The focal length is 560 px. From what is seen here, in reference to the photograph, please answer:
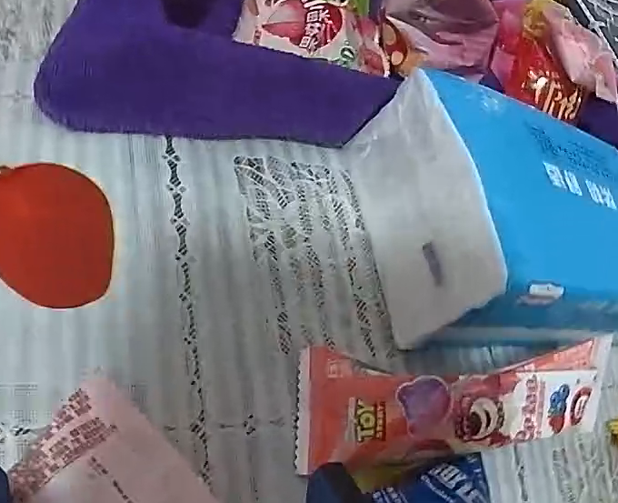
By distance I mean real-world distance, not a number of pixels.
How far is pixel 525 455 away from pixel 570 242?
3.26 inches

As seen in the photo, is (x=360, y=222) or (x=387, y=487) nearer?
(x=387, y=487)

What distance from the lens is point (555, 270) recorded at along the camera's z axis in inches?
6.42

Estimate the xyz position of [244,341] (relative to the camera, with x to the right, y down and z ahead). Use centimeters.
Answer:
(-1.9, 2.7, 16.5)

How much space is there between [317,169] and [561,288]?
10.1 cm

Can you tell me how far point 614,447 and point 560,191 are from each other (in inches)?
5.25

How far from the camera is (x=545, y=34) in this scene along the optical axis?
296 millimetres

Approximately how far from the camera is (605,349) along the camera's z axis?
0.627ft

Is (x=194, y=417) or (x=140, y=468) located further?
(x=194, y=417)

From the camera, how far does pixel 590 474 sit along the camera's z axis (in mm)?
212

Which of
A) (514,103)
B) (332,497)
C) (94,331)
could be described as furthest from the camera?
(514,103)

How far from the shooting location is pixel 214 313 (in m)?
0.16

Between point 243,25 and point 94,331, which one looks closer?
point 94,331

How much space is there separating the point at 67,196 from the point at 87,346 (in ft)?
0.17

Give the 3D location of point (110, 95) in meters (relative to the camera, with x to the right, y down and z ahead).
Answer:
(-0.063, -0.053, 0.174)

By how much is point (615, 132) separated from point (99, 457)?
37.5 centimetres

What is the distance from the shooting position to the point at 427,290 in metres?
0.18

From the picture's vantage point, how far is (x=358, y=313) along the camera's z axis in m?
0.19

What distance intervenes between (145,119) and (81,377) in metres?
0.09

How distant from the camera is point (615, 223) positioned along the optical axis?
199 mm

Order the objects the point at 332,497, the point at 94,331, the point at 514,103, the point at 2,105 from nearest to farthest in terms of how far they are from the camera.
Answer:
the point at 332,497 < the point at 94,331 < the point at 2,105 < the point at 514,103

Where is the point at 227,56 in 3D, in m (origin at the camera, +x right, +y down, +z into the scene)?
(-0.024, -0.065, 0.178)

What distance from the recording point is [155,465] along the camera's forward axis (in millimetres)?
115
